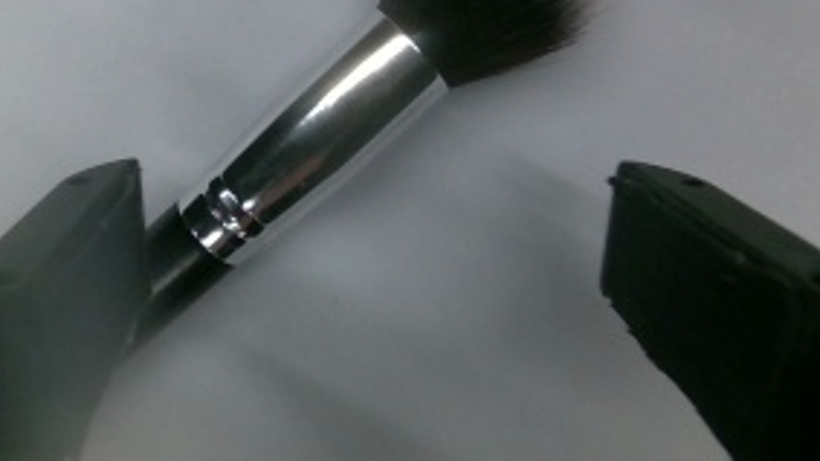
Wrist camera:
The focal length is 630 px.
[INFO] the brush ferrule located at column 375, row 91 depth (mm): 106
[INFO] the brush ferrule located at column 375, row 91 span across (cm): 1.6
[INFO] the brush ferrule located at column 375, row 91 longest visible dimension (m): 0.051
